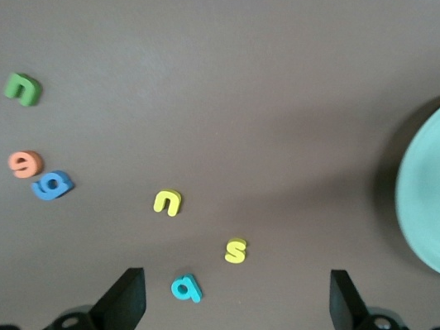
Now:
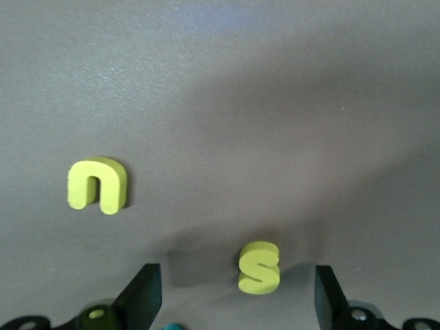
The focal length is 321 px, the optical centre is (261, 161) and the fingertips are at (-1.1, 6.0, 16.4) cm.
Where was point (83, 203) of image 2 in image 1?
[160, 209]
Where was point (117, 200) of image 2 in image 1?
[176, 210]
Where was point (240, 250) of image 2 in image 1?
[228, 240]
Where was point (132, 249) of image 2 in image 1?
[177, 233]
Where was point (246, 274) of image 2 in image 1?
[229, 252]
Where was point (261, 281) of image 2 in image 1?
[236, 256]
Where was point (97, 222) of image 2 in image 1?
[164, 218]
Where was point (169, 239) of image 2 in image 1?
[195, 230]
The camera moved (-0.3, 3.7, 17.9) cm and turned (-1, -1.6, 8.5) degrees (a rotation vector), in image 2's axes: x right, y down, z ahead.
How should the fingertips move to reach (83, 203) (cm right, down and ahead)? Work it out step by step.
Same point in image 1: (160, 209)
Lens distortion: small
Without the rotation = (160, 209) rotated by (1, 1.6, -8.5) degrees = (178, 217)
Parallax in x = 178 - 83 = 95 px
Pixels from centre = 178 - 261 = -83 px
Depth = (focal length * move right - pixels from centre * move ahead) / parallax = (321 * (-0.3) - (-83) * 17.9) / 95 = (-96.3 - (-1485.7)) / 95 = 1389.4 / 95 = 14.6 cm
Right of the camera = (x - centre x) * depth / focal length = (83 - 261) * 14.6 / 321 = -8.1 cm
Down from the camera = (y - centre y) * depth / focal length = (203 - 161) * 14.6 / 321 = 1.9 cm
From the fingertips = (right, down, depth) - fingertips = (-8.1, 1.9, 14.6) - (-1.1, 6.0, 16.4) = (-7.0, -4.1, -1.8) cm
Is that point where the fingertips would close? no
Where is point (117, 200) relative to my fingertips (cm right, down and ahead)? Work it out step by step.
Same point in image 1: (176, 210)
Lens distortion: small
Without the rotation = (176, 210) rotated by (1, 1.6, -8.5) degrees = (193, 215)
Parallax in x = 193 - 117 = 76 px
Pixels from centre = 193 - 261 = -68 px
Depth = (focal length * move right - pixels from centre * move ahead) / parallax = (321 * (-0.3) - (-68) * 17.9) / 76 = (-96.3 - (-1217.2)) / 76 = 1120.9 / 76 = 14.7 cm
Right of the camera = (x - centre x) * depth / focal length = (117 - 261) * 14.7 / 321 = -6.6 cm
Down from the camera = (y - centre y) * depth / focal length = (200 - 161) * 14.7 / 321 = 1.8 cm
From the fingertips = (right, down, depth) - fingertips = (-6.6, 1.8, 14.7) - (-1.1, 6.0, 16.4) = (-5.5, -4.2, -1.7) cm
Is that point where the fingertips would close? no
